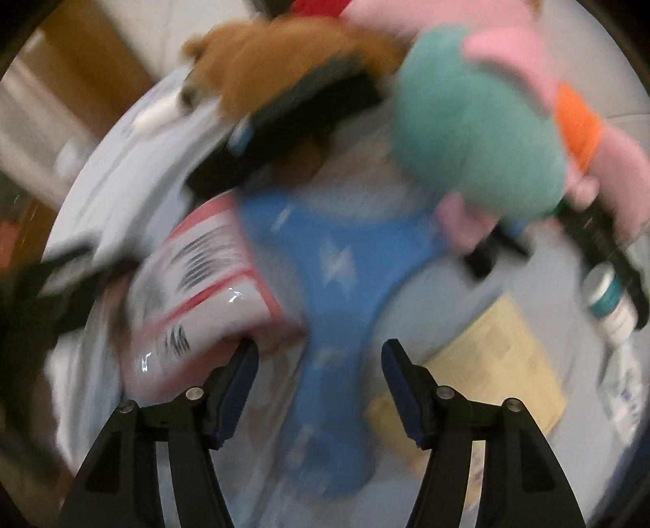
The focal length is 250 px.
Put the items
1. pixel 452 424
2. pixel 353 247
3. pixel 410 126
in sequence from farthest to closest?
pixel 353 247
pixel 410 126
pixel 452 424

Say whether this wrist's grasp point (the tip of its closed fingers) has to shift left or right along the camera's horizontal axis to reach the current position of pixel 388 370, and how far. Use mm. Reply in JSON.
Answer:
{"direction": "right", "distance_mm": 29}

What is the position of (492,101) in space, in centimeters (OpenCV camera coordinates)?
(7.1, -7.2, 6.5)

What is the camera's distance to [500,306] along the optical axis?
0.12m

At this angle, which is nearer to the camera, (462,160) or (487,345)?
(462,160)

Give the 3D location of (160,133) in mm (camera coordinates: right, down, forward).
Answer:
(-237, -213, 271)

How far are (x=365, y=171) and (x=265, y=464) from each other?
0.21m

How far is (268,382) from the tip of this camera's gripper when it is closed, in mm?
43

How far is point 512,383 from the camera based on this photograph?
0.333 feet

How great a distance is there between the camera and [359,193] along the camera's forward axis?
0.17m

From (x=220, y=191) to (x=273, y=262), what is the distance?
2.39 inches

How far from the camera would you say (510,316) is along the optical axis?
114 millimetres

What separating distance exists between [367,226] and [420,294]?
0.05m

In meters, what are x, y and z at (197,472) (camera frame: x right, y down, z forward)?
(-0.030, 0.048, 0.042)

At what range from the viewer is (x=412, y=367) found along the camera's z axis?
88mm

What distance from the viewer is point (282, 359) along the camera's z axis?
0.14 m

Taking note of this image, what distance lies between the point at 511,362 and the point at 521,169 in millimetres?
102

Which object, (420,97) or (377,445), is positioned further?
(377,445)

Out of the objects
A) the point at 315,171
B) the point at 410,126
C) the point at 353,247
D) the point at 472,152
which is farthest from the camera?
the point at 315,171

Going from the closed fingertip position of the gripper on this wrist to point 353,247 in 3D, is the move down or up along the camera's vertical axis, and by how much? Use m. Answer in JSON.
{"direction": "up", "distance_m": 0.054}

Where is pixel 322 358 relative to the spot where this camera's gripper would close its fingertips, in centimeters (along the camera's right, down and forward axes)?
(0.0, 0.7, 0.1)

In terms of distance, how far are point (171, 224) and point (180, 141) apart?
13.7cm

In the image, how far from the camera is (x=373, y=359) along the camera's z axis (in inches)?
5.18

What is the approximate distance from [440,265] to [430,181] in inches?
2.03

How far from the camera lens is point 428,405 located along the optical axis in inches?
2.67

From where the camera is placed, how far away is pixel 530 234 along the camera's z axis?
0.435ft
